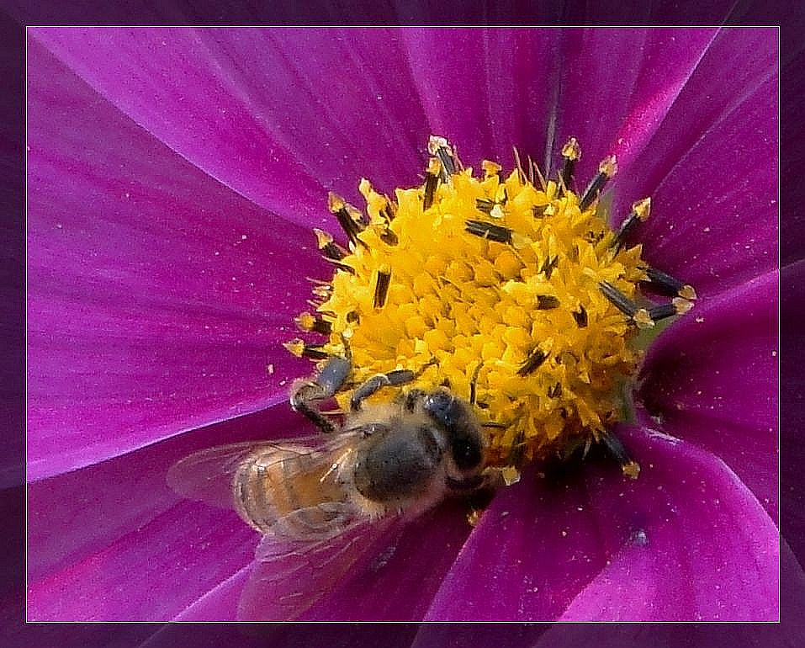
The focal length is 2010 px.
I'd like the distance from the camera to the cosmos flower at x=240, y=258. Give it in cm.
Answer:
10.5 cm.
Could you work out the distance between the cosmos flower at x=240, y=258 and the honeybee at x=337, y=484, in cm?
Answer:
2.0 cm.
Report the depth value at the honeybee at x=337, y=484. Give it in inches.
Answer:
3.5 in.
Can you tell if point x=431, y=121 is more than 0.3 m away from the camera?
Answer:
No.
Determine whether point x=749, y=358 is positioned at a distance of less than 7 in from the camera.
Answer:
Yes.
